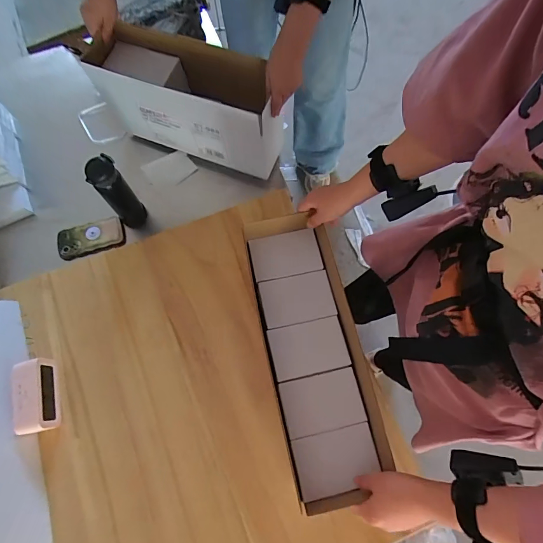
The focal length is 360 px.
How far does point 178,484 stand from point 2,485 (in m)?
0.323

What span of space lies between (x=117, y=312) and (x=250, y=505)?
0.488 m

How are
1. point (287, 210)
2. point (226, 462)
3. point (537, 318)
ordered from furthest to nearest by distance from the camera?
1. point (287, 210)
2. point (226, 462)
3. point (537, 318)

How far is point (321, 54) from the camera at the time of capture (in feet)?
3.647

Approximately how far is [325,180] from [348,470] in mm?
1233

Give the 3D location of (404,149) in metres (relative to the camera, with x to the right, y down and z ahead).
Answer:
(0.155, -0.143, 0.426)

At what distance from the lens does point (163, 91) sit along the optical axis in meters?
0.783

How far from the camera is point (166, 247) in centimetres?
85.8

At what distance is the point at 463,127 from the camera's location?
0.363 meters

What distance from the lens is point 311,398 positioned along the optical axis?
1.953 feet

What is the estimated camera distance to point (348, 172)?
5.741ft

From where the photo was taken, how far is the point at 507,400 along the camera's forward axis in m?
0.392

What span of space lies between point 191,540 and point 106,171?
0.766 metres

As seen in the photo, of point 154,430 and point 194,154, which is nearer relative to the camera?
point 154,430

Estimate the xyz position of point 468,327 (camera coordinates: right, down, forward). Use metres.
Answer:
(0.221, 0.063, 0.408)

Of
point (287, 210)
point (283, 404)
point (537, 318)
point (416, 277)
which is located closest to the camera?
point (537, 318)

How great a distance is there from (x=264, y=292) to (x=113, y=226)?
1.697 feet

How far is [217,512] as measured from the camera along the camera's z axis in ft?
2.307

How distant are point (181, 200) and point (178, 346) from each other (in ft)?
1.501

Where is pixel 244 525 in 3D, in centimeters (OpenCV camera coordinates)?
(-5.2, 48.5, 69.4)

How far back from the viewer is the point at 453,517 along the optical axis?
0.393 metres

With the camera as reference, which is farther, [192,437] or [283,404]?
[192,437]

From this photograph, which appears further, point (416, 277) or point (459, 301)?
point (416, 277)
